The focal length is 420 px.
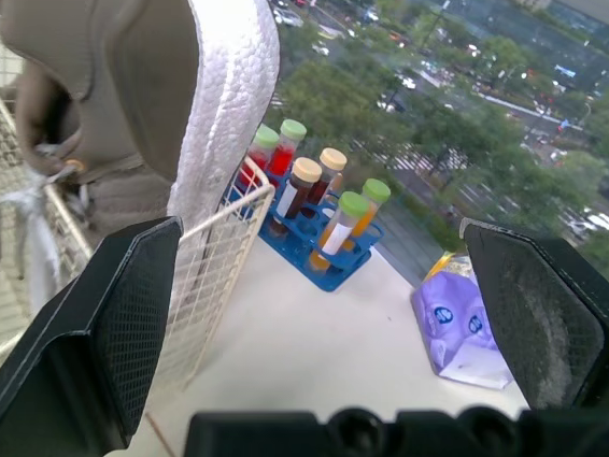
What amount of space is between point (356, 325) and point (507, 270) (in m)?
0.42

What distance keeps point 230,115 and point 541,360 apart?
0.15 m

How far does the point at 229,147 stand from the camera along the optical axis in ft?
0.65

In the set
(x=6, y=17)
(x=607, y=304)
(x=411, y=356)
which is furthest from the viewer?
(x=411, y=356)

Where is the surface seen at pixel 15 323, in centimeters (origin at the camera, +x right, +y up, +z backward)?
(-23.9, -7.9, -33.7)

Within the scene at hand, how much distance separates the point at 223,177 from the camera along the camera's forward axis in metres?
0.21

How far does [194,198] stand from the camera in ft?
0.66

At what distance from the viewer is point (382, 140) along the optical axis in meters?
0.67

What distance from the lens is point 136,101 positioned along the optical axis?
163mm

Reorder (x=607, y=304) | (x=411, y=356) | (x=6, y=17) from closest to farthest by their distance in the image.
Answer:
(x=607, y=304)
(x=6, y=17)
(x=411, y=356)

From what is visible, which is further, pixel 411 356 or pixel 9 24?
pixel 411 356

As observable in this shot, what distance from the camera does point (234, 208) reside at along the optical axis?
0.21m

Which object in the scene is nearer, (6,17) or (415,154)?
(6,17)

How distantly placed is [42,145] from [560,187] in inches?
22.09

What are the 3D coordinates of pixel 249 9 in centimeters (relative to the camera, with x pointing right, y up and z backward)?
(-2.3, 9.2, -17.2)

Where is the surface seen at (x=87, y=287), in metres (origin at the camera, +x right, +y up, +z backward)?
(-0.035, -0.009, -0.066)

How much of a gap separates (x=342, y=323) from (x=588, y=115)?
0.38 meters

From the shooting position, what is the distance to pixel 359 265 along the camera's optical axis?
0.55 metres

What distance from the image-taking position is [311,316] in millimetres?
475

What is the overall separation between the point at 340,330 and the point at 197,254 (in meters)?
0.28

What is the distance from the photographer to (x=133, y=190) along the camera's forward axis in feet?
0.61

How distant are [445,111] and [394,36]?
139mm

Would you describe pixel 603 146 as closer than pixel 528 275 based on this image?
No
